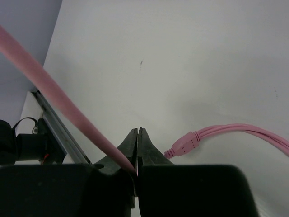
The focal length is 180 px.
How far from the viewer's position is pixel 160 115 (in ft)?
0.724

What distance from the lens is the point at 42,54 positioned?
604 mm

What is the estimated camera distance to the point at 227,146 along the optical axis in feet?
0.535

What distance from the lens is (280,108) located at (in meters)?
0.140

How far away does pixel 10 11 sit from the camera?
51.2cm

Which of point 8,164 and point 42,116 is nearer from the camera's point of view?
point 8,164

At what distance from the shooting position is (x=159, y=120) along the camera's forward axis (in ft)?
0.722

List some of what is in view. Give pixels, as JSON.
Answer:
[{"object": "cable", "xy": [54, 95]}]

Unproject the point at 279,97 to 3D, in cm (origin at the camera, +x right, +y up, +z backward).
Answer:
(10.7, 1.0, -14.1)

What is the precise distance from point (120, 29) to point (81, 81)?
0.453 feet

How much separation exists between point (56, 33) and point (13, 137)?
0.311 metres

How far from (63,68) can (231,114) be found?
1.366ft

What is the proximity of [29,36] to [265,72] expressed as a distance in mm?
659

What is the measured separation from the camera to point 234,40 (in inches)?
6.72

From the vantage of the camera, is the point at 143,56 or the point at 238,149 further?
the point at 143,56

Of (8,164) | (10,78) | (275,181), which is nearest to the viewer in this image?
(275,181)

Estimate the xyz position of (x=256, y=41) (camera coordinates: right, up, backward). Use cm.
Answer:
(9.9, 6.1, -15.8)

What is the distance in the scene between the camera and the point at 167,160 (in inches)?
3.24
